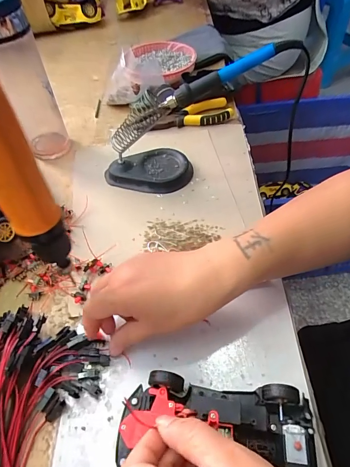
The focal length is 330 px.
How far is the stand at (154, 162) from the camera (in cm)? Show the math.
Edge pixels: (151, 87), (151, 193)
True span ≈ 13.9 cm
Span in the image = 193 - 87 = 106 px
Depth = focal length × true span / span in the image = 330 × 13.9 / 106 = 43.3 cm
